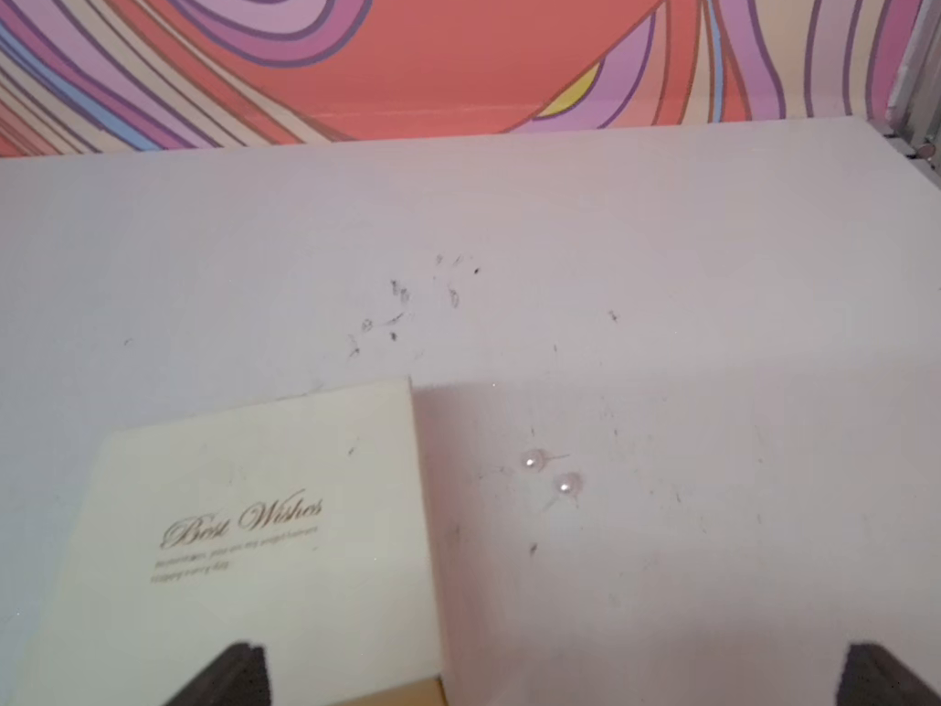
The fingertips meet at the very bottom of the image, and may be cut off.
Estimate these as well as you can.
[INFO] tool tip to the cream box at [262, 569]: 90 millimetres
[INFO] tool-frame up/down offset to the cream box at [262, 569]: 28 millimetres down
